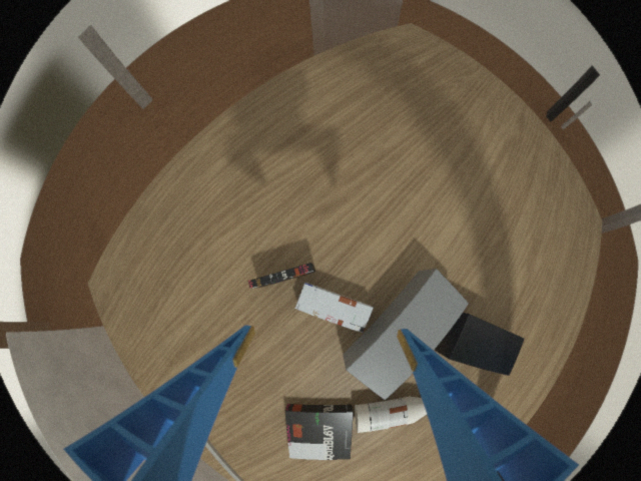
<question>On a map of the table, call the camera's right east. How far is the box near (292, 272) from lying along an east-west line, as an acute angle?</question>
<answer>about 17 degrees</answer>
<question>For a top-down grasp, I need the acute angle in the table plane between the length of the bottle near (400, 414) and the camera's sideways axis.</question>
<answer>about 4 degrees</answer>
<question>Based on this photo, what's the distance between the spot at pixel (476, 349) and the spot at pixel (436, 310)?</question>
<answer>about 9 cm</answer>
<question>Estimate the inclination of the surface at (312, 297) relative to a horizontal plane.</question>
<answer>about 0 degrees</answer>
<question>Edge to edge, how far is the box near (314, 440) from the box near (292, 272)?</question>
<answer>about 18 cm</answer>
